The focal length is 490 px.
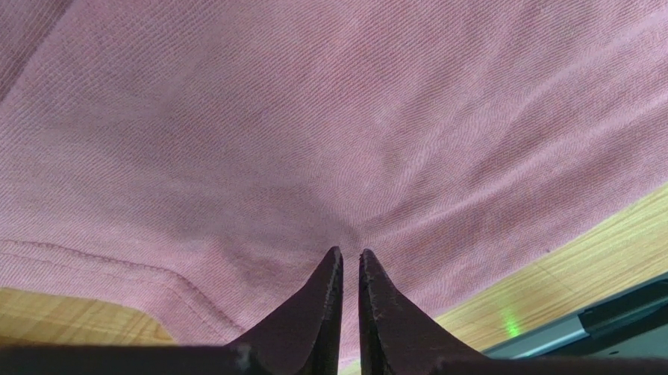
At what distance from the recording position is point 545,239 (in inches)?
5.87

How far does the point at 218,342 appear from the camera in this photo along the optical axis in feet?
0.526

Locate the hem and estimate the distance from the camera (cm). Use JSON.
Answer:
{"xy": [197, 302], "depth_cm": 15.2}

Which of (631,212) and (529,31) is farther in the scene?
(631,212)

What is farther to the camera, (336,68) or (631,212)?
(631,212)

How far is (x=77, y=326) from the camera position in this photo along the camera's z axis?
178 millimetres

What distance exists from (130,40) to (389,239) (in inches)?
3.68

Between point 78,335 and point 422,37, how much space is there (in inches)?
6.58

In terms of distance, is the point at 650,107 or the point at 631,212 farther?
the point at 631,212

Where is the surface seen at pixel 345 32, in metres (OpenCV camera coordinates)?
(0.002, -0.030, 0.093)

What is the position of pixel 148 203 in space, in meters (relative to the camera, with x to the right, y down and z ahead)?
(-0.045, 0.004, 0.120)

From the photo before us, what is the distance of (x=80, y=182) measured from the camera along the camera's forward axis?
109 millimetres

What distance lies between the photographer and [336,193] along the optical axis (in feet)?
0.427

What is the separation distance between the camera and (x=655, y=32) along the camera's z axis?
10.2cm

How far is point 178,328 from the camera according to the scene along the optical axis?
0.156 metres

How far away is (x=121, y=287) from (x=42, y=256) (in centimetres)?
2.4

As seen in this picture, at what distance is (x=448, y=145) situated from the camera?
0.399 feet

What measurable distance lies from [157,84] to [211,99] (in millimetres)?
11
